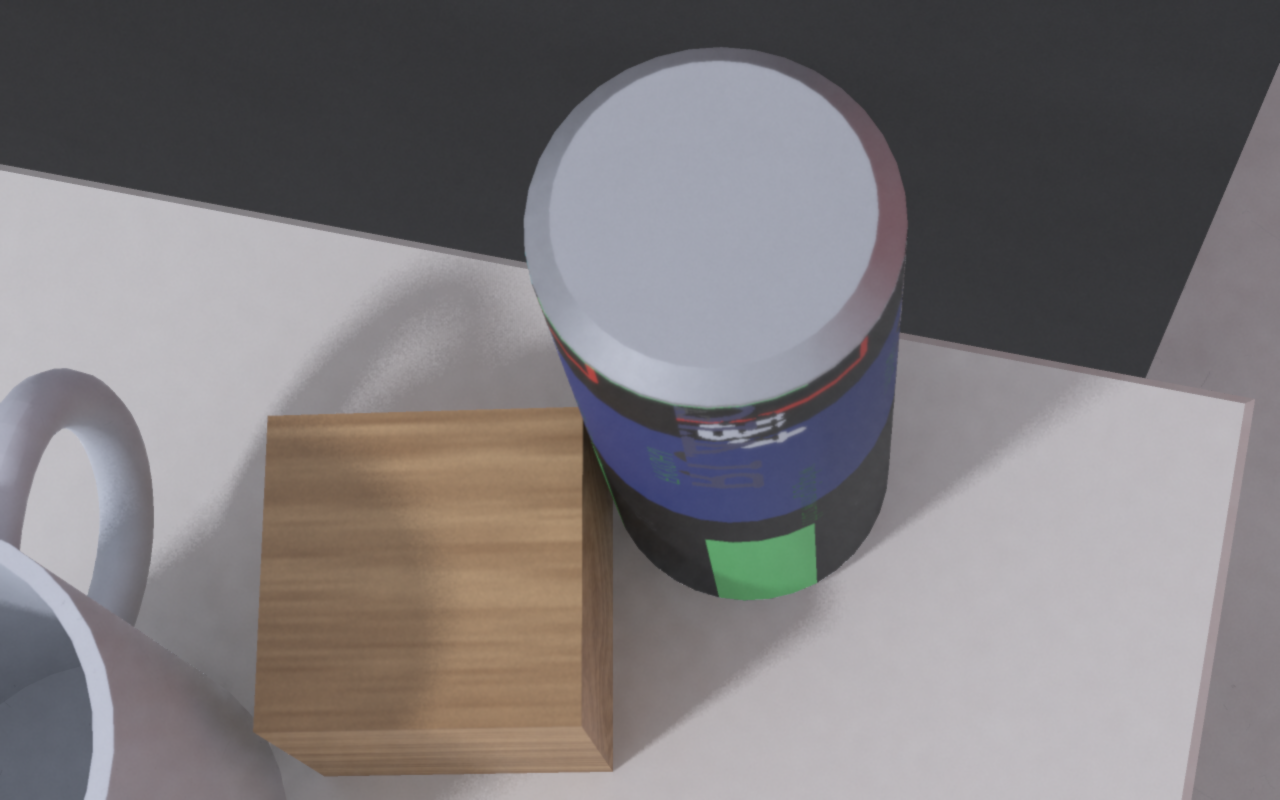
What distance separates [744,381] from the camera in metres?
0.304

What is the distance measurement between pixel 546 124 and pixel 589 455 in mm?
384

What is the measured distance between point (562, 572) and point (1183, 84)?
324 millimetres

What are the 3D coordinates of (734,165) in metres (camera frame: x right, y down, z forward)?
(0.013, -0.032, 0.311)

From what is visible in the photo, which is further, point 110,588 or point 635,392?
point 110,588

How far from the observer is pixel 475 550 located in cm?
38.1

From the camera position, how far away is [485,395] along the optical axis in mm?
446

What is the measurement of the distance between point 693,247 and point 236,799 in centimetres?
14.2

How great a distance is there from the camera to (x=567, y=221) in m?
0.311

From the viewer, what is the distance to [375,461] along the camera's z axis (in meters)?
0.387

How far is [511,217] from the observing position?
862 millimetres

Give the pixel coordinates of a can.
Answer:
[727, 311]

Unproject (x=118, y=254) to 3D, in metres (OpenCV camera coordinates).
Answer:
(-0.106, -0.030, 0.462)

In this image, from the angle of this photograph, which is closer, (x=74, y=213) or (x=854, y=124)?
(x=854, y=124)

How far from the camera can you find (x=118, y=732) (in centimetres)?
32.5

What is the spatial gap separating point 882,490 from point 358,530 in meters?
0.097

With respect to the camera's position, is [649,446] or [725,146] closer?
[725,146]

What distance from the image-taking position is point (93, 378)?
0.381m
